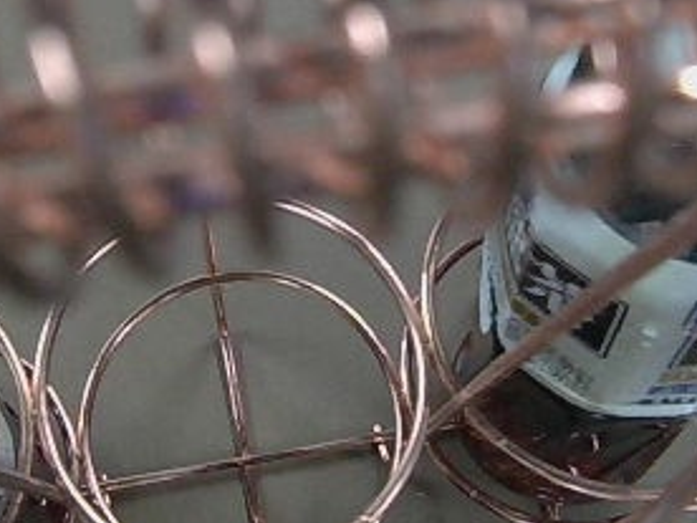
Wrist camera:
Question: what is distance of pixel (402, 519) to the camera
Answer: Roughly 35.9 cm.

Question: what is distance of pixel (279, 476) to the camera
Answer: Roughly 36.2 cm.

Question: what is distance of pixel (142, 195) to the camera
Answer: Roughly 10.9 cm.

Question: what is distance of pixel (66, 491) to the camera
Answer: Roughly 27.7 cm.

Question: what is distance of pixel (137, 463) to the camera
Answer: Roughly 36.2 cm.

Question: what is distance of pixel (627, 387) to the camera
Answer: Roughly 24.4 cm.

Question: Report the depth value at pixel (584, 488).
Answer: Pixel (584, 488) sits about 33.4 cm away.

